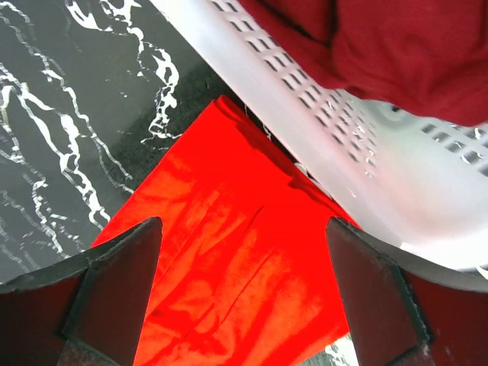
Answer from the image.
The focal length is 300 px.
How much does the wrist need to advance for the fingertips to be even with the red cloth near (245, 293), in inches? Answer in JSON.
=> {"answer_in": 0.7}
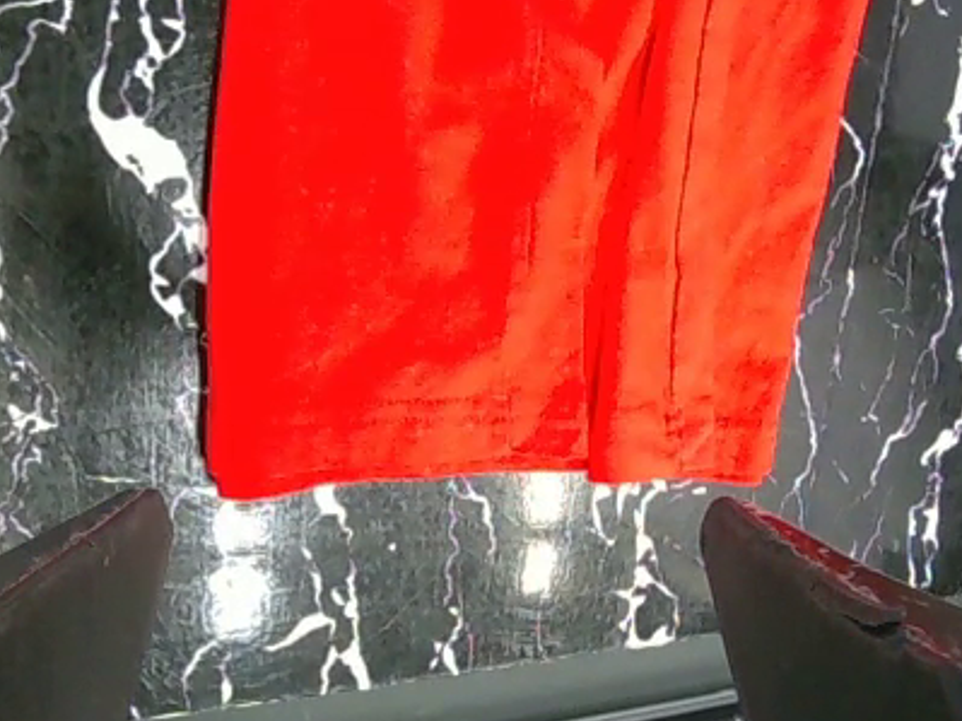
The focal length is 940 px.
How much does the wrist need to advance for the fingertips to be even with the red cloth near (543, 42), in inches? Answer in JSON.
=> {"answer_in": 7.4}
